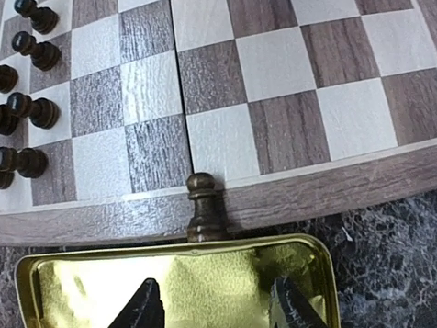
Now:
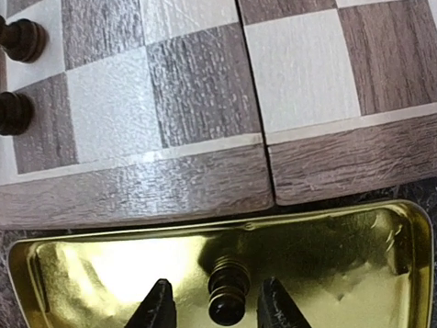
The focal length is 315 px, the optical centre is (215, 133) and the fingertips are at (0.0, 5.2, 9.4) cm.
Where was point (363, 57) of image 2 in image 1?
[263, 135]
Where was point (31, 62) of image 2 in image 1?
[47, 129]
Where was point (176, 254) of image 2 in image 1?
[142, 272]
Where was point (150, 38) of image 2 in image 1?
[127, 121]
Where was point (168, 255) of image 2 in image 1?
[136, 272]
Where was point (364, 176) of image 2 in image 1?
[262, 215]
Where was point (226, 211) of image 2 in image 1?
[171, 236]
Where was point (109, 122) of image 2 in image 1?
[99, 174]
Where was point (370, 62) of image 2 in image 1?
[268, 138]
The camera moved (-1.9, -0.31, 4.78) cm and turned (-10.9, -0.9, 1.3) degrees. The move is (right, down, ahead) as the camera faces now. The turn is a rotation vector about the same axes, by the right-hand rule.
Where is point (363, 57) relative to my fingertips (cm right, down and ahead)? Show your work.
Match in image 1: (263, 135)
Lens distortion: too large to triangulate
Estimated depth ≈ 7.7 cm
Right of the camera ≈ 4.0 cm
Down from the camera ≈ -2.0 cm
Offset = (right, down, depth) − fingertips = (4.0, -2.0, 7.7) − (0.0, 5.2, 9.4) = (4.0, -7.2, -1.7) cm
Between the fingers? no
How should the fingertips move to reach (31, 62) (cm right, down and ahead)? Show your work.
Match in image 1: (47, 129)
Lens distortion: too large to triangulate
Estimated depth ≈ 9.7 cm
Right of the camera ≈ -6.5 cm
Down from the camera ≈ -2.5 cm
Offset = (right, down, depth) − fingertips = (-6.5, -2.5, 9.7) − (0.0, 5.2, 9.4) = (-6.5, -7.7, 0.3) cm
Between the fingers? no
